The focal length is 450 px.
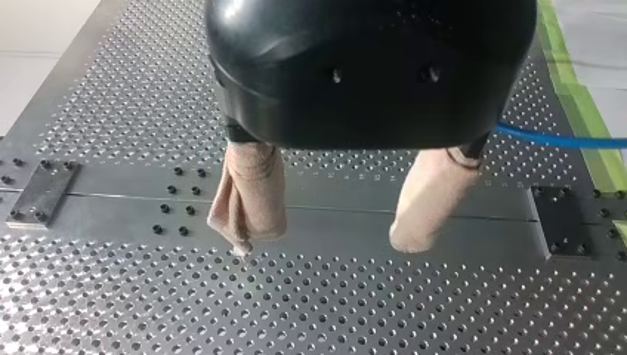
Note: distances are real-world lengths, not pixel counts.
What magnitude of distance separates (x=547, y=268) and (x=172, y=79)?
0.585m

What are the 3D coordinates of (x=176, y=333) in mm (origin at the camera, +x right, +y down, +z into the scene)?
(-142, 142, 449)

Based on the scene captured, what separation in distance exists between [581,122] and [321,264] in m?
0.440

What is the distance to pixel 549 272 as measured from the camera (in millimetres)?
495

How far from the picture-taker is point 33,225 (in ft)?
1.728

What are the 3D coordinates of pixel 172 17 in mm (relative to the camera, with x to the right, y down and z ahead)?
(-264, -315, 814)

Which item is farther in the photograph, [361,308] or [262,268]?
[262,268]

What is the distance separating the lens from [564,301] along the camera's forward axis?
0.474m

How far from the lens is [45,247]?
0.511 meters

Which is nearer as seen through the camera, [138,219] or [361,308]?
[361,308]

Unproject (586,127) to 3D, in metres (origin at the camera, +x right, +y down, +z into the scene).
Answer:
(0.379, -0.090, 0.639)

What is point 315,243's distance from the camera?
1.696 feet

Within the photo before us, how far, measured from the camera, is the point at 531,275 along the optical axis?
1.617 feet

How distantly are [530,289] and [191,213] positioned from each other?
0.392m

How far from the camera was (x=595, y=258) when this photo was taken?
1.662 ft

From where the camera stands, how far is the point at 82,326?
45.4cm

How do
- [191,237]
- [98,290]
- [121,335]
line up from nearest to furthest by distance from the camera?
1. [121,335]
2. [98,290]
3. [191,237]

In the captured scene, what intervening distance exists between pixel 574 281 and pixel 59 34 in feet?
4.633

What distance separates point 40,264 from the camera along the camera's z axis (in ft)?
1.635

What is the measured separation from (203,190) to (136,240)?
99 mm

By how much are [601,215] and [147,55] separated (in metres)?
0.700

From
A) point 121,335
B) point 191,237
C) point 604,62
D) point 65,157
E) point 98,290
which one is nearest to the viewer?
point 121,335
